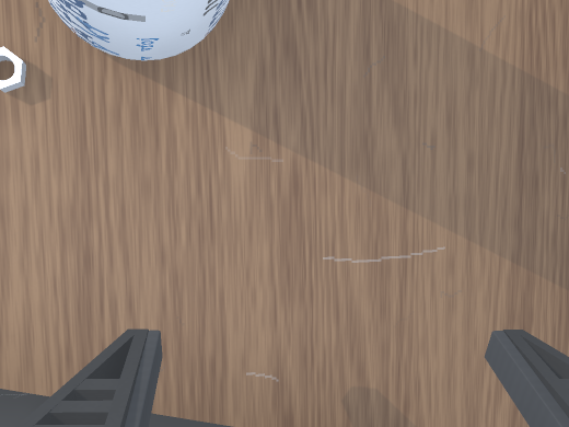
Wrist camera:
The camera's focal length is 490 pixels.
Aiming the tool tip at the surface at (468,36) without moving forward requires 5.9 cm to the right and 4.8 cm up.
When the surface at (82,285) and the surface at (245,16) are compared by distance to the fingertips, the closer is the surface at (82,285).
To be level with the surface at (468,36), the gripper must still advance 9.5 cm.
